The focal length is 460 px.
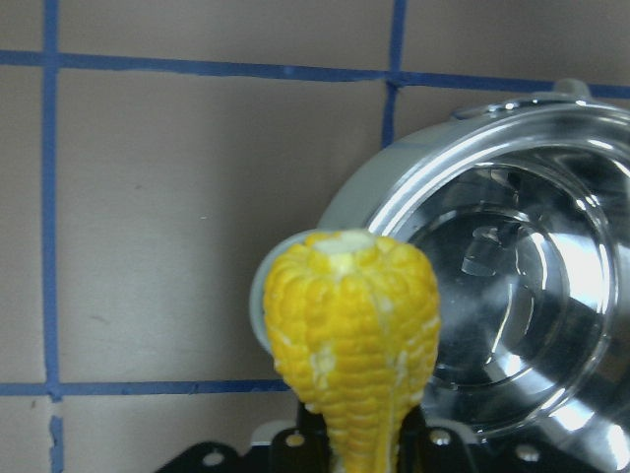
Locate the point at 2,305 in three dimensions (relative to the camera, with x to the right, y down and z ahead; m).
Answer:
(-0.232, 0.051, 0.331)

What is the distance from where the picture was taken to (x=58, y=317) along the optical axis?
33.6 cm

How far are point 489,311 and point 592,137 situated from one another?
15.4 cm

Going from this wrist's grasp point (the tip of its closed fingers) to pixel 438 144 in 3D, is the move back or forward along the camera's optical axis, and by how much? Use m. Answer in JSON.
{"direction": "forward", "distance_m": 0.050}

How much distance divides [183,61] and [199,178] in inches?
3.23

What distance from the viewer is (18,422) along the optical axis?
342 millimetres

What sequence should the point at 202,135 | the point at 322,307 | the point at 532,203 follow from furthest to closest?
the point at 202,135 > the point at 532,203 > the point at 322,307

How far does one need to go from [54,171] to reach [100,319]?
112 millimetres

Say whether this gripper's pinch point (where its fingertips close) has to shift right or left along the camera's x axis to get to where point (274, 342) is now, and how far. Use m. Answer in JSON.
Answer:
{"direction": "left", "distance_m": 0.026}

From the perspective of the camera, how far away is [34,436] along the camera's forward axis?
13.58 inches

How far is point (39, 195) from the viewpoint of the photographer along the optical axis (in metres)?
0.324

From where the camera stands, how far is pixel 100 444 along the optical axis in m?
0.350

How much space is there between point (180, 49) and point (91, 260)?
165mm

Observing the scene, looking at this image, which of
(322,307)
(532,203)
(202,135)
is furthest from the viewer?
(202,135)

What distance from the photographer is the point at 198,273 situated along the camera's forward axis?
34.0 centimetres

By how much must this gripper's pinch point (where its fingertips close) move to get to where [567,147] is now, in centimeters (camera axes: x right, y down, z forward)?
(11.7, -10.4, 7.6)

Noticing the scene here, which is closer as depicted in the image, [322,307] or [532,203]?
[322,307]

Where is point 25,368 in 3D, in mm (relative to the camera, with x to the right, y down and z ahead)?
(-219, 99, 338)

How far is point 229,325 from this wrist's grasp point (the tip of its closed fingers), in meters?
0.203

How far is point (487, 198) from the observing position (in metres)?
0.307

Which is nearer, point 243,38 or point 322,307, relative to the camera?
point 322,307

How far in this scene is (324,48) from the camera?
32.7 centimetres

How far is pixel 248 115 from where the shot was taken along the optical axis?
32.8 centimetres

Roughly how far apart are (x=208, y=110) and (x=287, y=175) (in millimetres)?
73

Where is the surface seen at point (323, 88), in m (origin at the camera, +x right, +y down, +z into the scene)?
(0.003, -0.107, 0.330)

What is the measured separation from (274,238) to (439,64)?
0.582 ft
